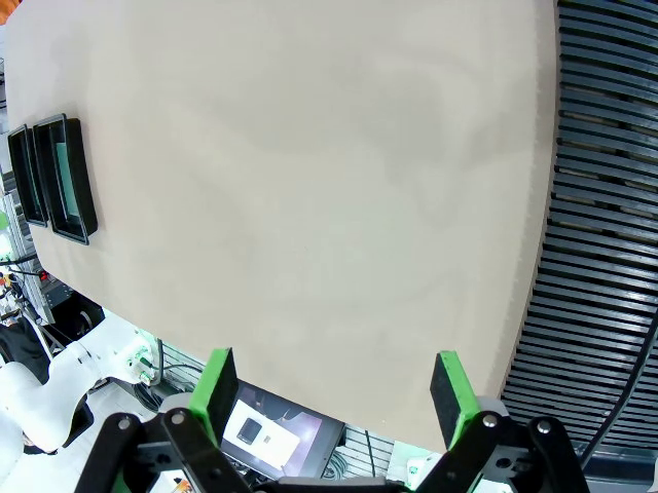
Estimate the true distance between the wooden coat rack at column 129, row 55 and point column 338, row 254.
The camera can't see the wooden coat rack from here.

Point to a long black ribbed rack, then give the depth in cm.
column 601, row 205, 17.5 centimeters

